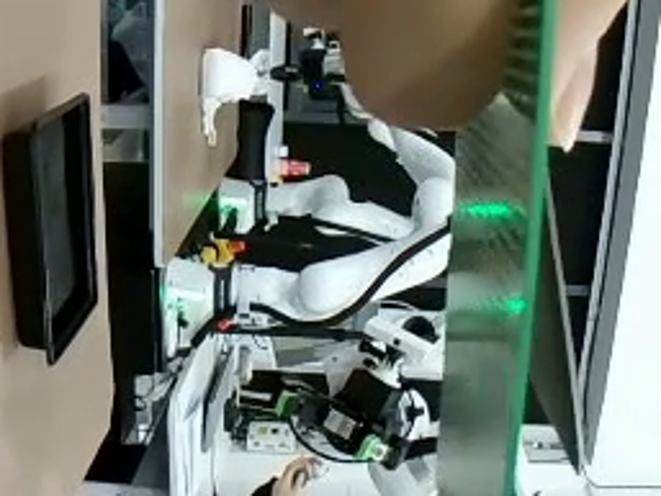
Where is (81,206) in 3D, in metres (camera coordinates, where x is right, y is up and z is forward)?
(-0.211, 0.037, 0.771)

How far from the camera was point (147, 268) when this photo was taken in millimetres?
1872

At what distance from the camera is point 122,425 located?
1.955 meters

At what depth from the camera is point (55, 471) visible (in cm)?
78.5

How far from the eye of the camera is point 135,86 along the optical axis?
6.336ft

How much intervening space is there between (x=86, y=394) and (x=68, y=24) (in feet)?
1.169

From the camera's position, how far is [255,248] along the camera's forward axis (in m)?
2.236

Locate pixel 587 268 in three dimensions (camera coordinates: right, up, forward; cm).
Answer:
(144.0, -10.0, 510.4)

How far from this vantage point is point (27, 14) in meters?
0.662

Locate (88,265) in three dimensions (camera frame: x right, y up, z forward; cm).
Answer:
(-21.0, -1.3, 79.3)

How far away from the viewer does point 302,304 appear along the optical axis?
2.019 metres

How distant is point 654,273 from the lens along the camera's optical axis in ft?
15.880

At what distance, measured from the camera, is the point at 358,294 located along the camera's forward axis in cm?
204.5
